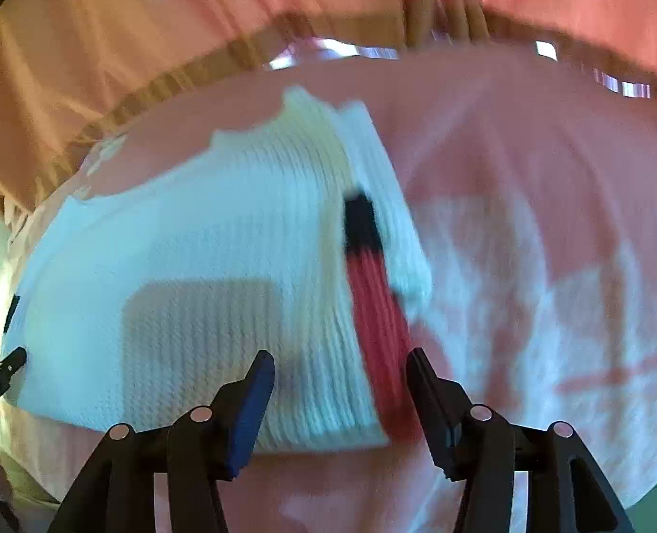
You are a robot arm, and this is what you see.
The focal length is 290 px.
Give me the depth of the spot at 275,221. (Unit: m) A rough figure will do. In camera coordinates, the spot at 275,221 has a depth of 0.17 m.
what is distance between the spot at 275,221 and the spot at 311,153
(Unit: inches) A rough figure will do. The 3D distance between the spot at 275,221 and the spot at 311,153 comes to 2 in.
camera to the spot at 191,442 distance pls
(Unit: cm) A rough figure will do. Along the camera's viewing axis, the spot at 191,442 is 6 cm out.
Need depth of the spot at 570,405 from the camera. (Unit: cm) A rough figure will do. The distance between the lens and the spot at 570,405 is 10 cm.
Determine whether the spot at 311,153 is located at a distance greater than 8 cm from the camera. yep
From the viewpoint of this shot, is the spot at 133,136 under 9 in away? nope
